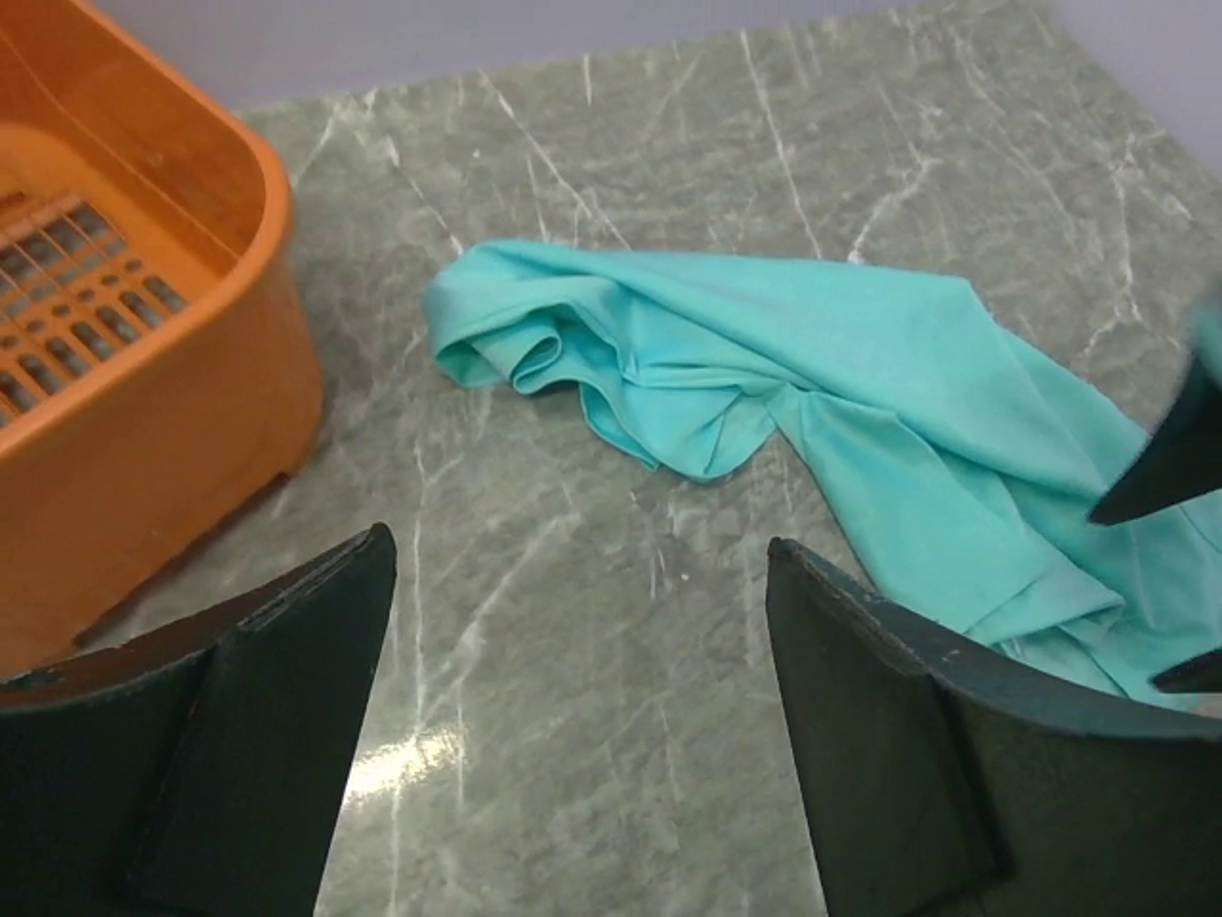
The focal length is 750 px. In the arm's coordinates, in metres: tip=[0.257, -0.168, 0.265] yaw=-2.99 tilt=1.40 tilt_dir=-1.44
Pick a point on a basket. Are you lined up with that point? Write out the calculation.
Basket: pixel (163, 383)
Going straight down, the gripper lands at: (534, 751)
Gap right in the image ≈ -0.151 m
Gap up in the image ≈ 0.105 m
Image right, in the arm's axes = (cos(yaw), sin(yaw)) = (cos(-2.99), sin(-2.99)) = (-0.989, -0.151)
Image up, in the arm's axes = (-sin(yaw), cos(yaw)) = (0.151, -0.989)
Move = gap right · image right + gap up · image up = -0.151 · (-0.989, -0.151) + 0.105 · (0.151, -0.989) = (0.165, -0.081) m
Target = tip + move = (0.257, -0.168) + (0.165, -0.081) = (0.422, -0.249) m
Length of the move = √(0.165² + (-0.081)²) = 0.184 m
Lined up (within 0.02 m)? 0.184 ≥ 0.02, so no
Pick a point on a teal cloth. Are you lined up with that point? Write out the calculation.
Teal cloth: pixel (961, 453)
Going straight down, the gripper lands at: (534, 751)
Gap right in the image ≈ 0.239 m
Gap up in the image ≈ 0.165 m
Image right, in the arm's axes = (cos(yaw), sin(yaw)) = (cos(-2.99), sin(-2.99)) = (-0.989, -0.151)
Image up, in the arm's axes = (-sin(yaw), cos(yaw)) = (0.151, -0.989)
Move = gap right · image right + gap up · image up = 0.239 · (-0.989, -0.151) + 0.165 · (0.151, -0.989) = (-0.211, -0.199) m
Target = tip + move = (0.257, -0.168) + (-0.211, -0.199) = (0.046, -0.367) m
Length of the move = √((-0.211)² + (-0.199)²) = 0.290 m
Lined up (within 0.02 m)? 0.290 ≥ 0.02, so no
